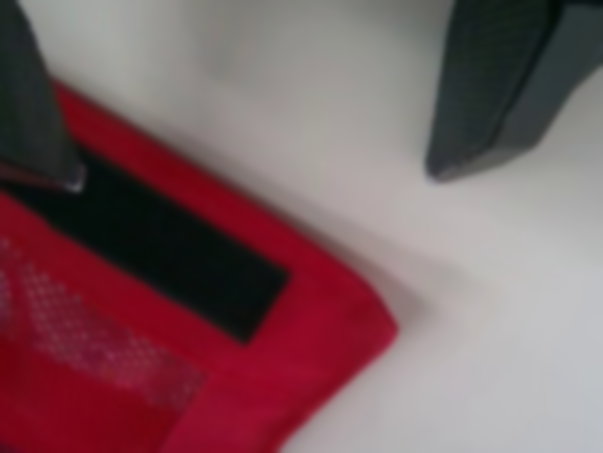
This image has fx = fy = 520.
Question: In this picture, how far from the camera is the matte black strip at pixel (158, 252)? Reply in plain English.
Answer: From the lens, the matte black strip at pixel (158, 252) is about 127 mm away.

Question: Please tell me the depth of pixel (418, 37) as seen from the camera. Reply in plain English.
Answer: The photo places pixel (418, 37) at a depth of 94 mm.

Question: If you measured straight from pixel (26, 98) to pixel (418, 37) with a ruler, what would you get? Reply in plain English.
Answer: A straight line from pixel (26, 98) to pixel (418, 37) would be 69 mm long.

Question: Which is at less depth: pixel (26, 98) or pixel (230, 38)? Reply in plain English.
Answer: Looking at pixel (26, 98) and pixel (230, 38), what sits nearer the lens is pixel (26, 98).

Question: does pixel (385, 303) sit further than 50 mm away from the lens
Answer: Yep.

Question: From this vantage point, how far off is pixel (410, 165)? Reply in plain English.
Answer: Pixel (410, 165) appears at a camera distance of 107 mm.

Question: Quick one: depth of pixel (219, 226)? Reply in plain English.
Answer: The depth of pixel (219, 226) is 122 mm.

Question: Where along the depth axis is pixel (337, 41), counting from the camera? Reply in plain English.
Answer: The photo places pixel (337, 41) at a depth of 99 mm.

